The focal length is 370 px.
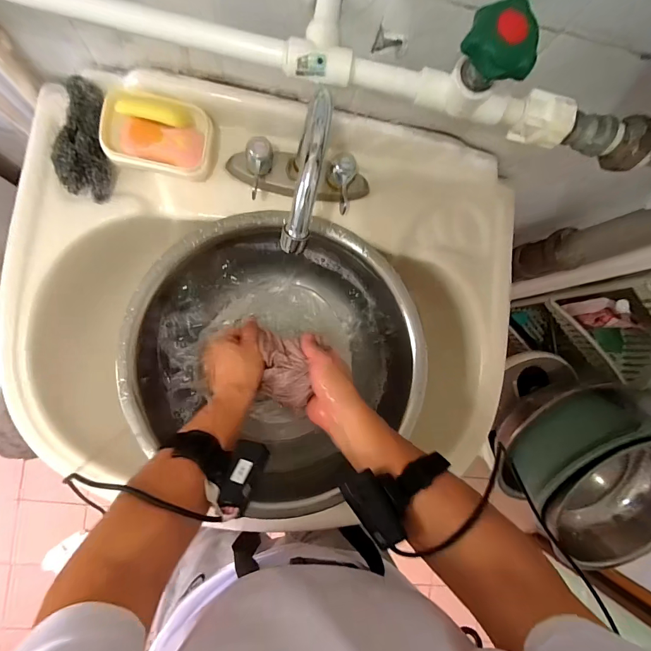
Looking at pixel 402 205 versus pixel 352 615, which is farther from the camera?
pixel 402 205

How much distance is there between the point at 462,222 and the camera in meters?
0.52

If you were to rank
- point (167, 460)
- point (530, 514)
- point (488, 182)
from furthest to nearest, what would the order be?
1. point (530, 514)
2. point (488, 182)
3. point (167, 460)

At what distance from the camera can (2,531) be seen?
3.703ft

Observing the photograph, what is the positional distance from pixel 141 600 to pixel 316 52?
448 mm

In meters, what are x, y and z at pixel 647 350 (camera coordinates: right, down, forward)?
(0.934, 0.076, 1.100)

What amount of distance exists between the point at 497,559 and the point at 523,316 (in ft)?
4.40

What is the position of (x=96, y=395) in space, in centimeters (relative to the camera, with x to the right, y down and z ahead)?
(-30.8, 9.5, 47.7)

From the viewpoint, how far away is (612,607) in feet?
3.32

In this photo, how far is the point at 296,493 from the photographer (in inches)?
18.91

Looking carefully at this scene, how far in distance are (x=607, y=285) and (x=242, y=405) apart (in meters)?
0.96

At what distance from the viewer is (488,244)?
538mm

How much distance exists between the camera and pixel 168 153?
0.43m

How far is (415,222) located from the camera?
1.679 ft

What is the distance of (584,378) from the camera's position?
50.15 inches

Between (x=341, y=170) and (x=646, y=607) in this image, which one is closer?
(x=341, y=170)

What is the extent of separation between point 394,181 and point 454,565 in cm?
44.0

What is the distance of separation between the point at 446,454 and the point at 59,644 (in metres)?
0.50

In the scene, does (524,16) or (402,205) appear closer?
(524,16)

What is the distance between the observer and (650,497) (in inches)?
37.13

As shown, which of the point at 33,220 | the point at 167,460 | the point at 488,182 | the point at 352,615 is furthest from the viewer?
the point at 488,182

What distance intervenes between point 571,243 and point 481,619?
61.6cm

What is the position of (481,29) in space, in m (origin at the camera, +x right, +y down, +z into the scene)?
(0.107, -0.203, 0.270)
